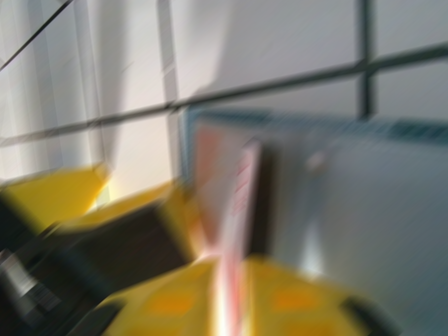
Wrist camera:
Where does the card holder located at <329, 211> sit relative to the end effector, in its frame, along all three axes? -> right 3.7 cm, up 1.3 cm, forward 1.8 cm
